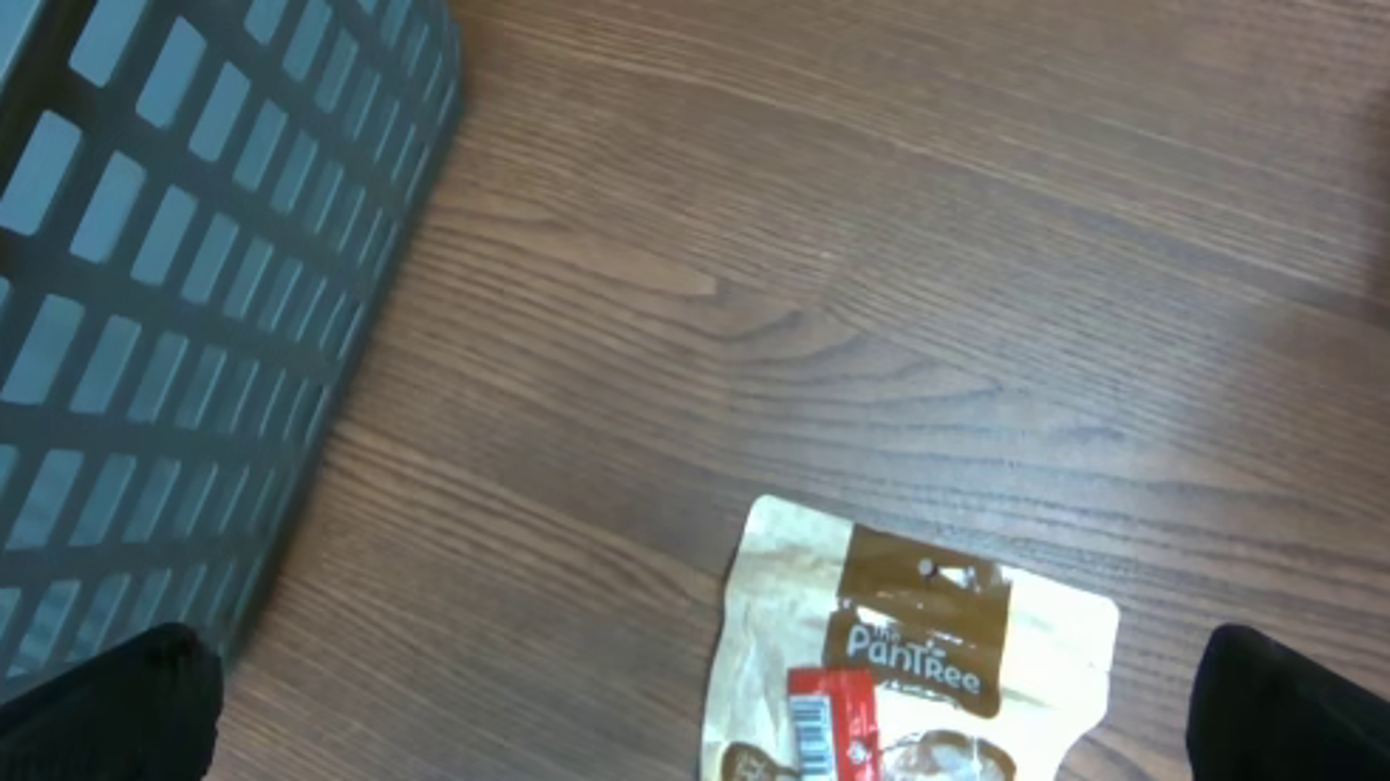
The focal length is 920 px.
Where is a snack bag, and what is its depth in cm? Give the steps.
Location: (915, 660)
Edge pixels: (710, 676), (1072, 742)
Size in the image = sqrt((1072 - 710)**2 + (742 - 676)**2) = 368 px
Physical size ~ 14.5 cm
Depth = focal length * physical size / size in the image = 920 * 14.5 / 368 = 36.2 cm
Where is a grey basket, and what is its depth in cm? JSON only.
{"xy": [77, 318], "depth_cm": 21.6}
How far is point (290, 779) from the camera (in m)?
0.393
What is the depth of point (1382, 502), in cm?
38.1
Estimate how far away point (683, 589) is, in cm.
39.5
